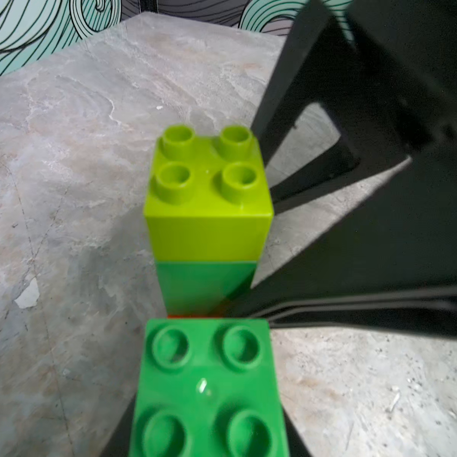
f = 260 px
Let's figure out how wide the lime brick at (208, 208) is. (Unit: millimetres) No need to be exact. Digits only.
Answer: 30
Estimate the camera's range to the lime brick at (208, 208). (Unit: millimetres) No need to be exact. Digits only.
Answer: 60
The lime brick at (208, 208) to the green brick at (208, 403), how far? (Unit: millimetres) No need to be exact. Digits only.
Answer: 40
